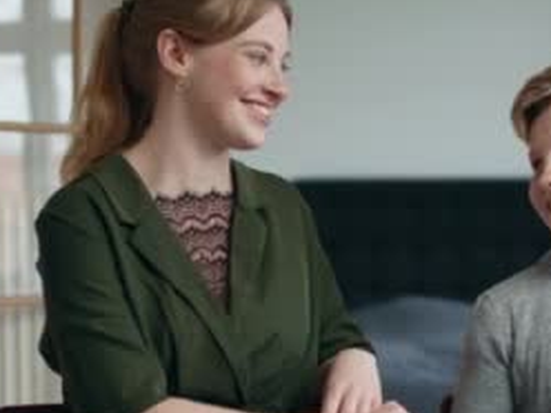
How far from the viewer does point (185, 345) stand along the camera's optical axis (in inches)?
64.1

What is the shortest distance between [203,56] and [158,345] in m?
0.36

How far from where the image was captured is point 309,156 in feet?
17.5

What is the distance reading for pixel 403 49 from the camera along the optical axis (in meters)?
5.39

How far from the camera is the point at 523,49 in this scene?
540 cm

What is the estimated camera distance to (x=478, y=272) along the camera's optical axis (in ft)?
16.9

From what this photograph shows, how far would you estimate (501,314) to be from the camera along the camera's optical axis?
174cm

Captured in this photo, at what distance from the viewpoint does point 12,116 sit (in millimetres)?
3477

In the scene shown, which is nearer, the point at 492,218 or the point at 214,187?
the point at 214,187

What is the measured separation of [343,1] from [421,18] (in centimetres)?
30

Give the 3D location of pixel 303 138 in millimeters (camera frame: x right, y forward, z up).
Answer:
(103, 5343, 251)

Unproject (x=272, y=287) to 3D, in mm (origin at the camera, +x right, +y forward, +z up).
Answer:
(-4, 1713, -96)

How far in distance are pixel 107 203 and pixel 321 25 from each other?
12.5 ft

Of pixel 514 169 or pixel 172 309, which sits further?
pixel 514 169

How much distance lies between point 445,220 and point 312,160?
0.56 meters

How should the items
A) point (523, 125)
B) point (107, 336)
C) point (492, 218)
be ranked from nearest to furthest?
point (107, 336) < point (523, 125) < point (492, 218)

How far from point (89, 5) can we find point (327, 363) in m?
1.94

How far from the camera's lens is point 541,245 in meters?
5.14

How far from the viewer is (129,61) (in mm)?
1837

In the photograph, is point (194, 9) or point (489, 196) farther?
point (489, 196)

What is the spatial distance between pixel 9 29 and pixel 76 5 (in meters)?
0.17

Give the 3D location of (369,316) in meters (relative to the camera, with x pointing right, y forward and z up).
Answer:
(0.32, 4.82, -0.37)

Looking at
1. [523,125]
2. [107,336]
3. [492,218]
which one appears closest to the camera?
[107,336]
